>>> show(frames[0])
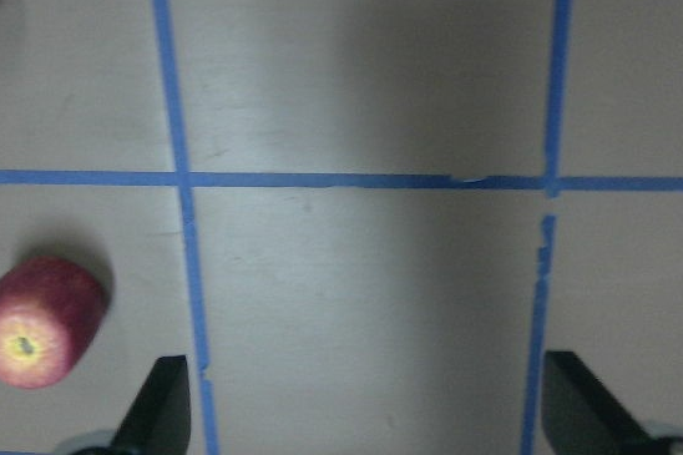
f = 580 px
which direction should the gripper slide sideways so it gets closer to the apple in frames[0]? left
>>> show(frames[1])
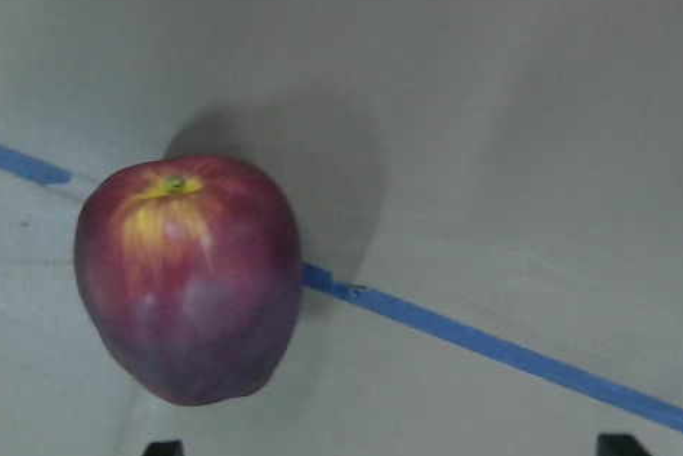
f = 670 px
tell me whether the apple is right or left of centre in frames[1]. left
